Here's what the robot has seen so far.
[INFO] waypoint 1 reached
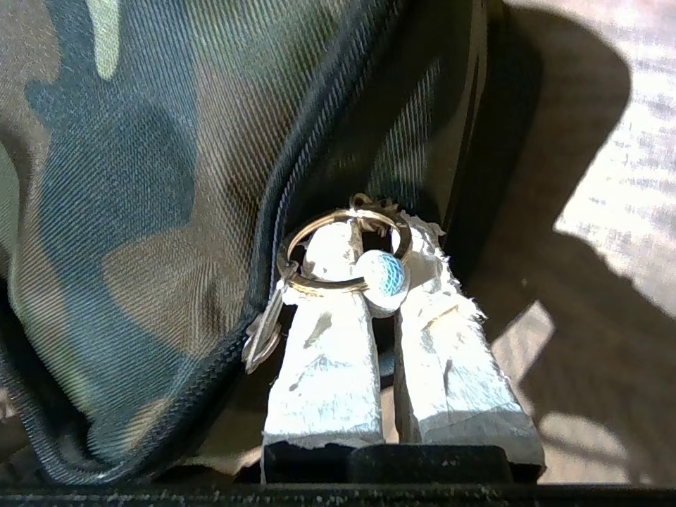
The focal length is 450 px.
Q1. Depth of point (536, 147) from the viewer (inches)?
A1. 9.0 inches

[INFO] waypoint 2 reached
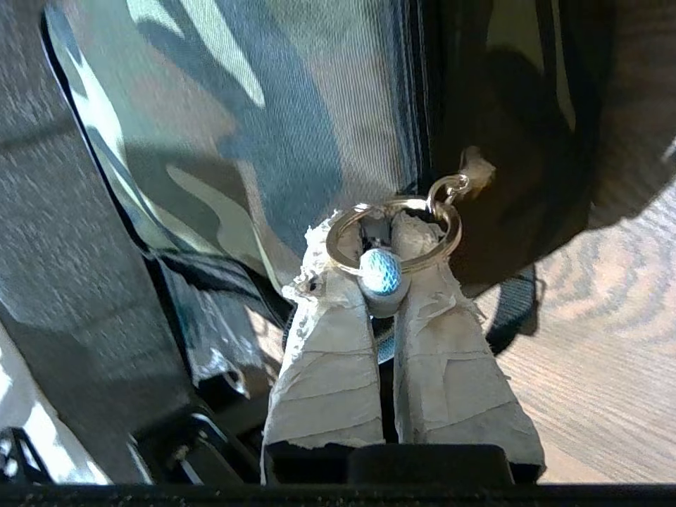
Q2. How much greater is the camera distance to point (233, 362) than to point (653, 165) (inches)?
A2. 23.9 inches

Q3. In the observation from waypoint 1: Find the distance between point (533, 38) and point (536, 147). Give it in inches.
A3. 2.1 inches

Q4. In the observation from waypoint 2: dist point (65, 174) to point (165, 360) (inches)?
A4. 14.8 inches

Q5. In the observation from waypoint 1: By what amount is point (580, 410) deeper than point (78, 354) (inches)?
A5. 2.3 inches

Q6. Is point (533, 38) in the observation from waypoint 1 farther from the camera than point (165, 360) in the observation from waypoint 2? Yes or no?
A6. no

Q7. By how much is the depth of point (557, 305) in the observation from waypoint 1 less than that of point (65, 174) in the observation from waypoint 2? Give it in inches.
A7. 16.1 inches

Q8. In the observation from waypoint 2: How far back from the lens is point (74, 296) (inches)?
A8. 27.3 inches

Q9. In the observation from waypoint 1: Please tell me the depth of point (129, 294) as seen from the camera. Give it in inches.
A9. 6.2 inches

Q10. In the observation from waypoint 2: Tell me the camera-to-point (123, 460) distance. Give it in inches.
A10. 33.1 inches

